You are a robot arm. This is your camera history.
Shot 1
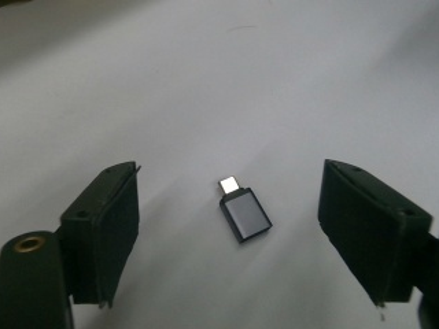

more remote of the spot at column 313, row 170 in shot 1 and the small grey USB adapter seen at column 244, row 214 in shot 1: spot at column 313, row 170 in shot 1
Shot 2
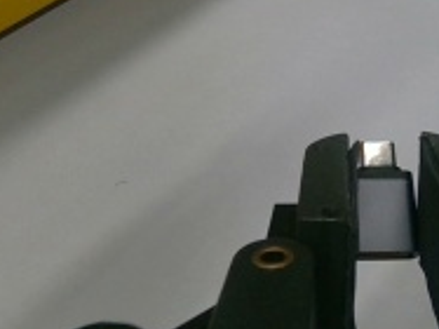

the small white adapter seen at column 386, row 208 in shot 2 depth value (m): 0.087
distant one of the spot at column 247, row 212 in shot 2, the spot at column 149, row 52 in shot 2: spot at column 149, row 52 in shot 2
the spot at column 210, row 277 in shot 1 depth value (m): 0.109
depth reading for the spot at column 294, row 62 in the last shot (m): 0.224
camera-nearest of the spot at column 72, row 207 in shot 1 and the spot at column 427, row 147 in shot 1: spot at column 72, row 207 in shot 1
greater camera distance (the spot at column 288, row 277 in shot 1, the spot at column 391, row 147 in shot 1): spot at column 391, row 147 in shot 1
